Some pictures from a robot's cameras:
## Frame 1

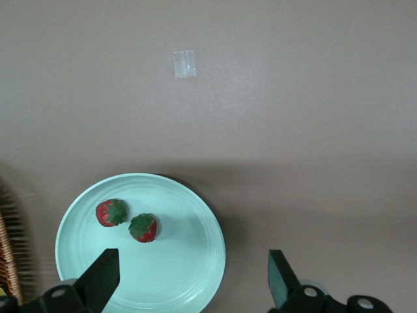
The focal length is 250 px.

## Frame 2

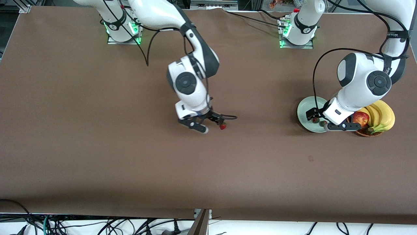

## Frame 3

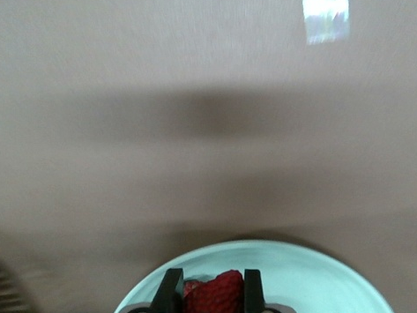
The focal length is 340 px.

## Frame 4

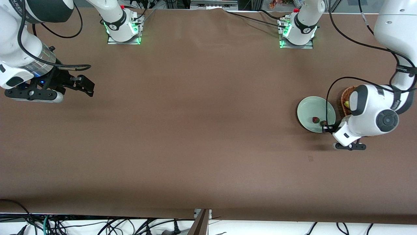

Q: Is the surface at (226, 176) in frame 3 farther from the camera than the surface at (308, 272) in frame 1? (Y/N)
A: N
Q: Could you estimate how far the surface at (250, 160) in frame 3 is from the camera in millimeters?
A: 207
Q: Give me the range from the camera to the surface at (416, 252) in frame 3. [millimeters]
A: 214
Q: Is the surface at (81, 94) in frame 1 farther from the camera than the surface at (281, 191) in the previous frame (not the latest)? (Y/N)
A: Y
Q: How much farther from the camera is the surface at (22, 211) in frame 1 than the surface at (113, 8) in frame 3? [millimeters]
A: 119
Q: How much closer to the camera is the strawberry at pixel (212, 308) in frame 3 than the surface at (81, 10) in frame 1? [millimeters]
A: 146
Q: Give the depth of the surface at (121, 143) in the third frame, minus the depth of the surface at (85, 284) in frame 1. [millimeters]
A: 97
